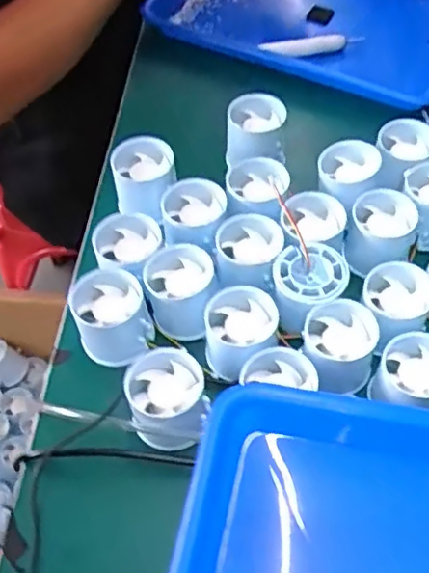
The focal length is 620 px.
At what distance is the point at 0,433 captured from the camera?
0.96m

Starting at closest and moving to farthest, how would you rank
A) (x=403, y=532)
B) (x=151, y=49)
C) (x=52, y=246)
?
(x=403, y=532) → (x=151, y=49) → (x=52, y=246)

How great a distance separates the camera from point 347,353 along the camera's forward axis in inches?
16.86

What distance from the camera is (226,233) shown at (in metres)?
0.49

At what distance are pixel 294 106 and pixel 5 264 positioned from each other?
1.998ft

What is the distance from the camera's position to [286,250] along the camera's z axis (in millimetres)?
464

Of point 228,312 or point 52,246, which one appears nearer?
point 228,312

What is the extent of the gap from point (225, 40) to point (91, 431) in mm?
493

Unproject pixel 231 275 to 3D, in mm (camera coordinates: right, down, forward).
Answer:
(14, -7, 466)

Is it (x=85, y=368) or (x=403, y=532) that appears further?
(x=85, y=368)

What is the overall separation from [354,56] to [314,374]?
417 mm

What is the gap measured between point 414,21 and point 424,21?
1.2 cm

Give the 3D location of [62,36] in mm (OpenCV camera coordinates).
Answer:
(-138, -227, 621)

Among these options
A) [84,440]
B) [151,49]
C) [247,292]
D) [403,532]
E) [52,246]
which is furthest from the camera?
[52,246]

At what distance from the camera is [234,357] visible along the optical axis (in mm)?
450

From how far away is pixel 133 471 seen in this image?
417 millimetres

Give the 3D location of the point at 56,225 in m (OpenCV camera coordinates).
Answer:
(-0.212, -0.079, 0.879)

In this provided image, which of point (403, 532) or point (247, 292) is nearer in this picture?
point (403, 532)

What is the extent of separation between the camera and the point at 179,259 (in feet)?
1.56

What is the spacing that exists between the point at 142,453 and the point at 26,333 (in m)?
0.60

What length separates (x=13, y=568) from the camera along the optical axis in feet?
1.28

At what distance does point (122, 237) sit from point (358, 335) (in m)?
0.20

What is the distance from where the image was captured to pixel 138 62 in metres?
0.69
